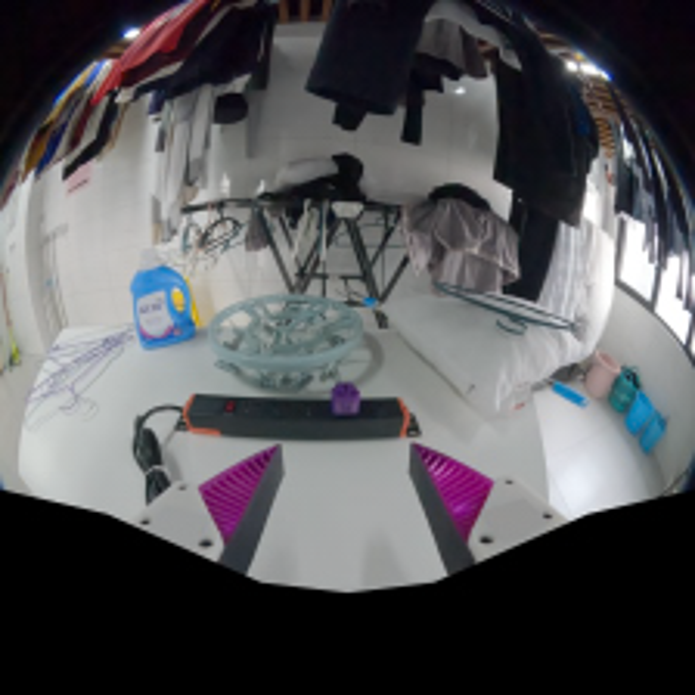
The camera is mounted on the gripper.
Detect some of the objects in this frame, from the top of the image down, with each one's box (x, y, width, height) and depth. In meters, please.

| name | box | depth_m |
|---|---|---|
| black pants | [506, 199, 52, 102] | 1.026 |
| black drying rack | [183, 199, 227, 105] | 0.941 |
| gray shirt | [400, 199, 121, 93] | 0.988 |
| blue detergent bottle | [130, 248, 65, 103] | 0.508 |
| wire clothes hanger | [434, 282, 143, 53] | 0.472 |
| purple cube | [332, 382, 28, 34] | 0.349 |
| blue brush | [552, 382, 38, 24] | 0.488 |
| black power strip | [180, 394, 242, 47] | 0.336 |

